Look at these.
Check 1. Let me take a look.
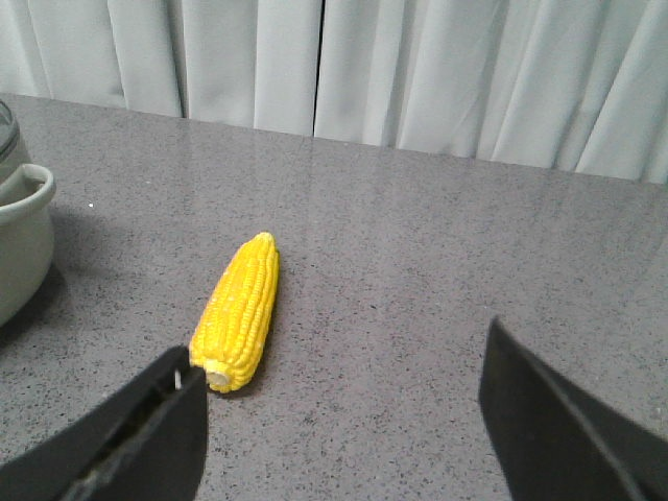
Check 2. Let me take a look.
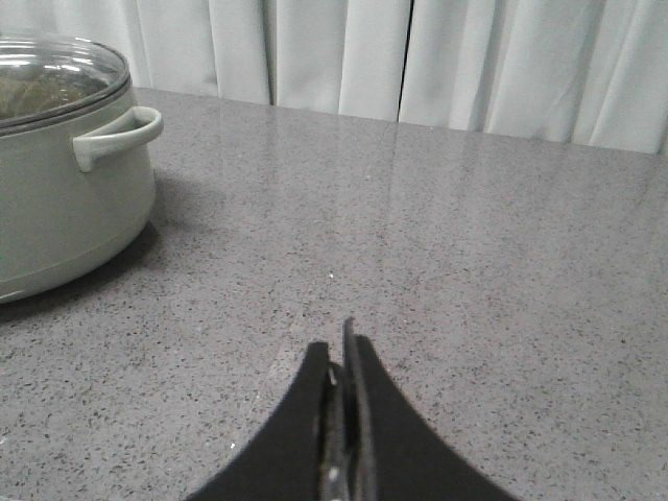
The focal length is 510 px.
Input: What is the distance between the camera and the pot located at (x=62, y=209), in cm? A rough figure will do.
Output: approximately 35 centimeters
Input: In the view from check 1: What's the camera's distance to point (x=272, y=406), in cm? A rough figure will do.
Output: approximately 37 centimeters
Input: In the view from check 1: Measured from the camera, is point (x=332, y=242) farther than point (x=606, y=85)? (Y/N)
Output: N
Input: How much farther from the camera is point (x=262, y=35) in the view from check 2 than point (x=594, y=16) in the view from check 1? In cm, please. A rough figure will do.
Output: 12 centimeters
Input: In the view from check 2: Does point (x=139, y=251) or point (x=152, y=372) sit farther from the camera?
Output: point (x=139, y=251)
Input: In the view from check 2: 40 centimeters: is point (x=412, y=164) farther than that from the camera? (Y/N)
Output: Y
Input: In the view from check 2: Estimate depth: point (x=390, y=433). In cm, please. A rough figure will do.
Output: approximately 8 centimeters
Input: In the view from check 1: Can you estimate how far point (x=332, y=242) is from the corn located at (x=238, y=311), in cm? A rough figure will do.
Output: approximately 19 centimeters
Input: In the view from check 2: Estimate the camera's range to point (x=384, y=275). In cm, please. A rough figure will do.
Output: approximately 44 centimeters
